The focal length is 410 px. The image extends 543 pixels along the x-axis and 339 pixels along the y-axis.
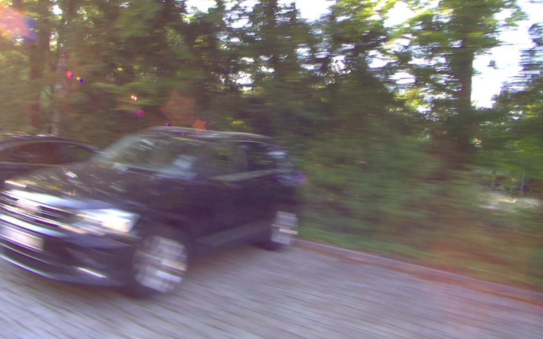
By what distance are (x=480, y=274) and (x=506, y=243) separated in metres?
0.99

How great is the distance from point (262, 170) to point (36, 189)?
2907 millimetres

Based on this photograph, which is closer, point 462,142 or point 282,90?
point 282,90

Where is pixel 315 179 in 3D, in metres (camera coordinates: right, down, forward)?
(0.79, 0.18, 7.67)

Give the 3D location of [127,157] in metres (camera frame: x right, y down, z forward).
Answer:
(-1.66, -0.13, 4.62)

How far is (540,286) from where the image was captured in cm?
559

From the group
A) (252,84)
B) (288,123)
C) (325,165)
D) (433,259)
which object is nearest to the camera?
(433,259)

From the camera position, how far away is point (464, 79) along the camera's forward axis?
8.27m

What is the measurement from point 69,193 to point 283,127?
6.20 m

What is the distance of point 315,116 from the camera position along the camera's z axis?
28.4 feet

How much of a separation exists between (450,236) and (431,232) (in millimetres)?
1336

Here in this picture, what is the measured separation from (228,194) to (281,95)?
11.6 feet

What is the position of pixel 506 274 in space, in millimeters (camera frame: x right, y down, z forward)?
(3040, 1313, 5798)

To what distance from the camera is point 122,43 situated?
8954 mm

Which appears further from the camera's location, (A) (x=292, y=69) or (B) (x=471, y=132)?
(B) (x=471, y=132)

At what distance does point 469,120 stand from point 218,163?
20.7 ft

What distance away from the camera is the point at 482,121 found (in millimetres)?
8057

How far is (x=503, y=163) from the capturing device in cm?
1011

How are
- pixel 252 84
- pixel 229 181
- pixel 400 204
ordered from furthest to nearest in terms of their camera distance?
pixel 252 84 → pixel 400 204 → pixel 229 181

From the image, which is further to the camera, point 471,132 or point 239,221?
point 471,132

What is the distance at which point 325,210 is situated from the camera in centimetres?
764

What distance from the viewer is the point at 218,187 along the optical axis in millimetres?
4558

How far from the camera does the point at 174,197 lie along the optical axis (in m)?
3.84
